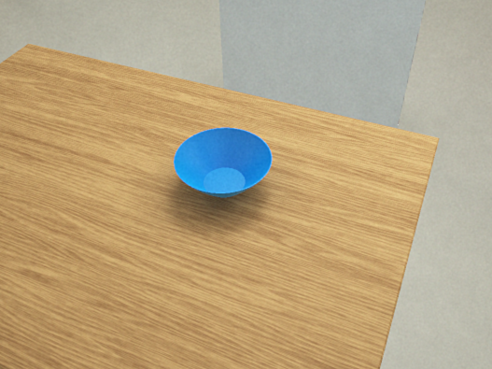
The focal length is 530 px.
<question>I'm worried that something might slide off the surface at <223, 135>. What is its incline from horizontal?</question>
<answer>About 54°</answer>
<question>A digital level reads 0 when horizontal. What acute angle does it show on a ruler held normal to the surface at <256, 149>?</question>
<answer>About 37°</answer>
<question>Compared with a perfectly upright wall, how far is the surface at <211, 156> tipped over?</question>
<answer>About 41°</answer>
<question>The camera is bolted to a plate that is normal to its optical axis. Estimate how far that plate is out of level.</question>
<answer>About 45°</answer>
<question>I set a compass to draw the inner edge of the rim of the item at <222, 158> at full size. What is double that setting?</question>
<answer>About 5.1 in</answer>
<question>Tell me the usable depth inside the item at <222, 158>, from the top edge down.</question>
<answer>About 1.7 in</answer>
